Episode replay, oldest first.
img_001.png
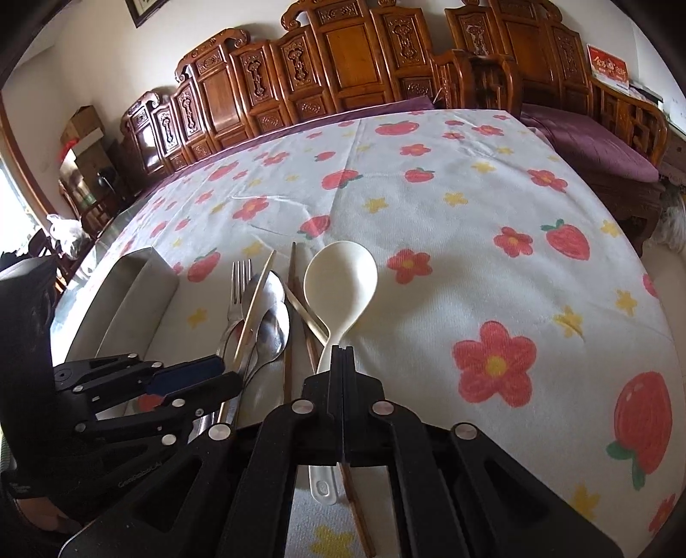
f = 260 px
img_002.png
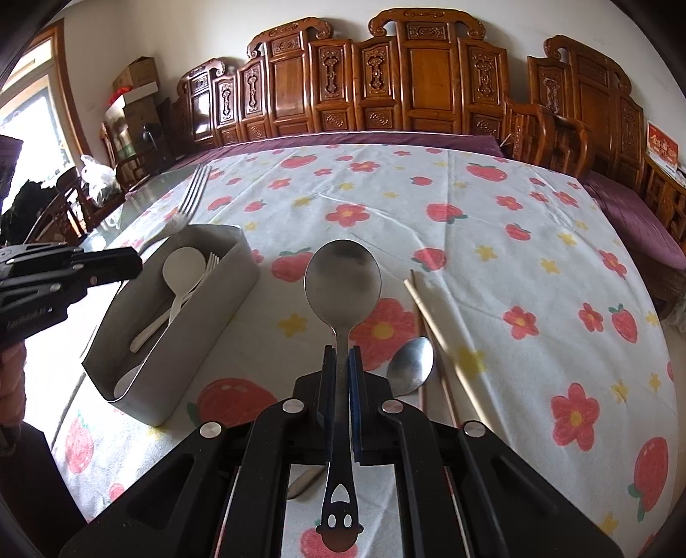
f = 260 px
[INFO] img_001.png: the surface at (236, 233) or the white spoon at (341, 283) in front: the white spoon at (341, 283)
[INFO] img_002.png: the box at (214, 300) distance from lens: 0.212 meters
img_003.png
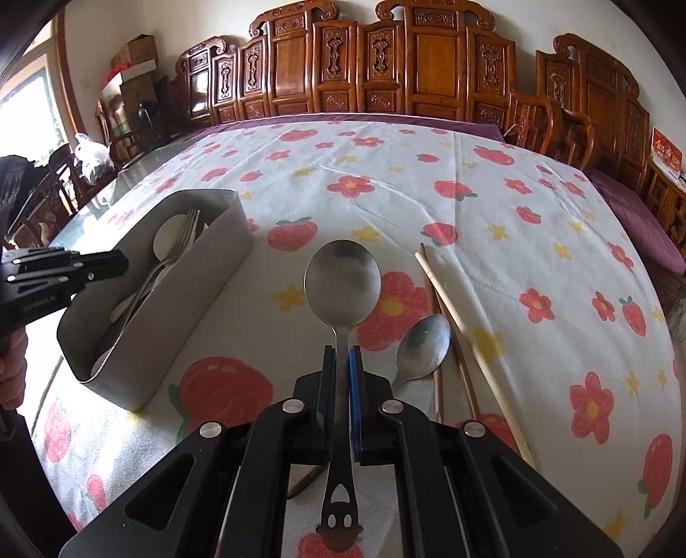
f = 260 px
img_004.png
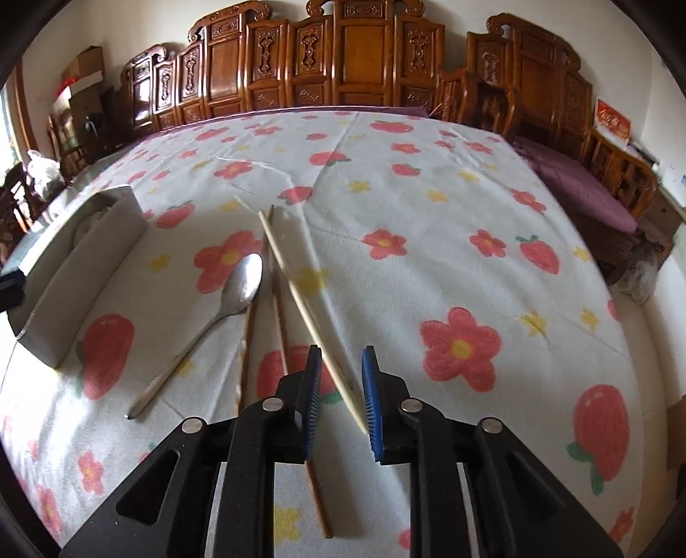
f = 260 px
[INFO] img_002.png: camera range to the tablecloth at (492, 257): 0.248 meters
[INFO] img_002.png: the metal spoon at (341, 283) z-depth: 0.144 meters
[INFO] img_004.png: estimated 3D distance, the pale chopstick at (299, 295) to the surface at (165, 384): 0.109 meters
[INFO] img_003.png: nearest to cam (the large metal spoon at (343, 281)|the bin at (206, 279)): the large metal spoon
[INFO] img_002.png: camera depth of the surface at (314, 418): 0.079 meters
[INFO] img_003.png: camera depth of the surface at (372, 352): 0.166 meters
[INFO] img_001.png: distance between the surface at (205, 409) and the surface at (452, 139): 0.434 meters
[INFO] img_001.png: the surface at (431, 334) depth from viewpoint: 0.160 meters
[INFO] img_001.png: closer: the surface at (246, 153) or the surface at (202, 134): the surface at (246, 153)
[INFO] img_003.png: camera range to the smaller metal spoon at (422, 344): 0.156 meters
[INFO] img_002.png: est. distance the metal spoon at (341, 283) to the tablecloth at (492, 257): 0.195 meters
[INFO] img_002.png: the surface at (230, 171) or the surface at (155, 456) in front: the surface at (155, 456)
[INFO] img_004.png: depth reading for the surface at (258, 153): 0.341 meters
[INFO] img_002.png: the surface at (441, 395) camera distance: 0.165 meters
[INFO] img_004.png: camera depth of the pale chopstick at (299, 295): 0.172 meters
